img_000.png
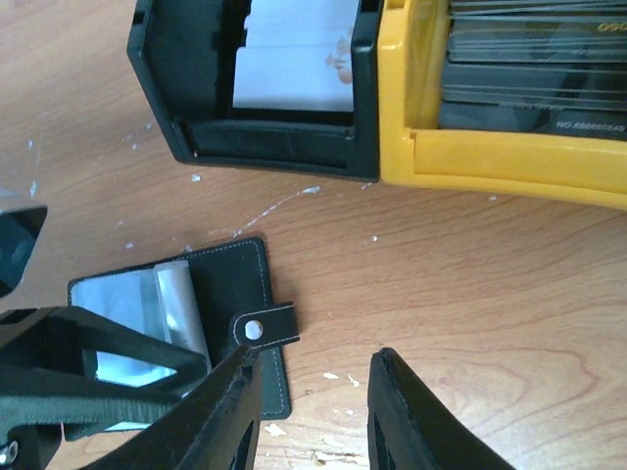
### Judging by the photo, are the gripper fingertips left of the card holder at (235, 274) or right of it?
Right

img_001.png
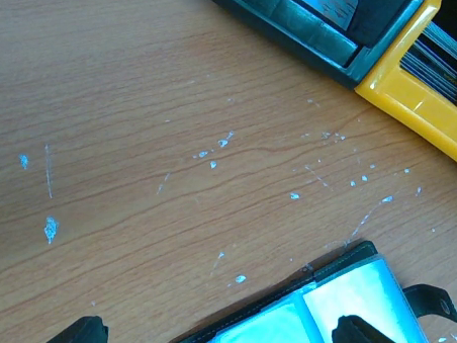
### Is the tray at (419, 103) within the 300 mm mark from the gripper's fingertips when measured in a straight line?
Yes

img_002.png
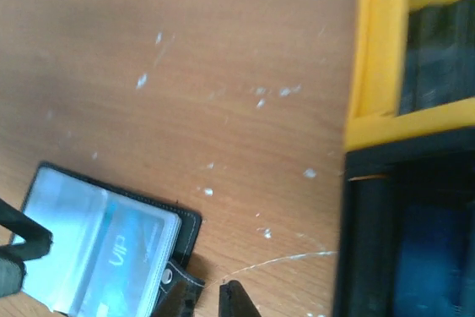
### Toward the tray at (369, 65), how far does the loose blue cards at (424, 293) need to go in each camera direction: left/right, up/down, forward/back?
Left 28 mm, up 119 mm, forward 1 mm

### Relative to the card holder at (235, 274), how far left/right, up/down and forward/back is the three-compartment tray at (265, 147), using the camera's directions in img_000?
Right 22 mm, up 69 mm, back 34 mm

